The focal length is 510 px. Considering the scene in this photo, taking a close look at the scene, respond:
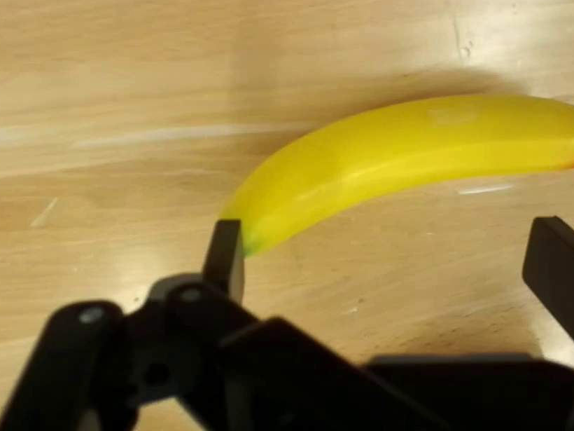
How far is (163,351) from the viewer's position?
104 mm

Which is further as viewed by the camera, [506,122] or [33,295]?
[33,295]

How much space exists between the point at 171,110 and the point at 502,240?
0.589 ft

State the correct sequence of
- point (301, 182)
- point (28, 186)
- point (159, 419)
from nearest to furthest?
1. point (301, 182)
2. point (28, 186)
3. point (159, 419)

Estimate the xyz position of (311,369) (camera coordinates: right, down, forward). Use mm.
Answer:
(4, 25, 82)

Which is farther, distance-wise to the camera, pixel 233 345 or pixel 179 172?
pixel 179 172

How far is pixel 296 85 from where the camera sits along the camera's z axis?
221 mm

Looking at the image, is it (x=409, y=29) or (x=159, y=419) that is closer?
(x=409, y=29)

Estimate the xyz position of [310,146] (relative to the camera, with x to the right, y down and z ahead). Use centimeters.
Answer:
(0.9, -2.5, 18.6)

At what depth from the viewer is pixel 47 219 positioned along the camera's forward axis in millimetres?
232

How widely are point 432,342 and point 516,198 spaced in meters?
0.10

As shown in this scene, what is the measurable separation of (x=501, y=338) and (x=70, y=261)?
240mm

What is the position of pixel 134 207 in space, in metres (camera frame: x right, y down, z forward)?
(-0.069, -0.004, 0.235)

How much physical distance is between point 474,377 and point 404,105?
130mm

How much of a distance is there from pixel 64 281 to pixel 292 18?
0.16 meters

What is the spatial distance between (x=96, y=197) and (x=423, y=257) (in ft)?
0.53

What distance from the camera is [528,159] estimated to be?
0.19 metres

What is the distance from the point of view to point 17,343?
256 mm

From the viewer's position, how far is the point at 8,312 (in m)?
0.25

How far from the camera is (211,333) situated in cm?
9.8

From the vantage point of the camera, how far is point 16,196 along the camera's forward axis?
226 millimetres

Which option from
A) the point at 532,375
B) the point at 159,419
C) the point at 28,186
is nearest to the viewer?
the point at 532,375

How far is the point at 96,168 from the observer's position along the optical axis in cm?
22.6
